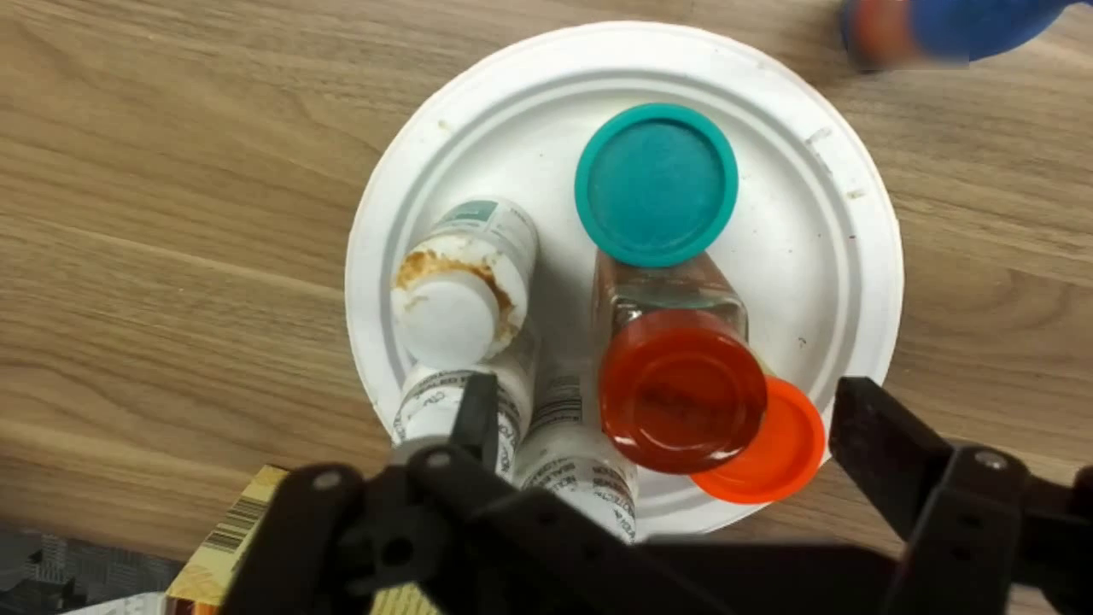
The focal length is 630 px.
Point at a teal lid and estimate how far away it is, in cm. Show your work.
Pixel: (658, 182)
Opposite edges: (575, 184), (738, 184)
Size in pixels = 738 - 575 = 163 px
Physical size ≈ 5.0 cm
Depth = focal length · physical size / size in pixels = 630 · 5.0 / 163 = 19.3 cm
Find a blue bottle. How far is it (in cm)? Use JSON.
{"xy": [897, 31], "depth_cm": 18.7}
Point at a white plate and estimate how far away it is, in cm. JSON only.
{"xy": [806, 250], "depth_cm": 25.2}
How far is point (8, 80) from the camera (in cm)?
24.6
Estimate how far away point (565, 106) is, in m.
0.231
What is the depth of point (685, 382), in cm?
15.7
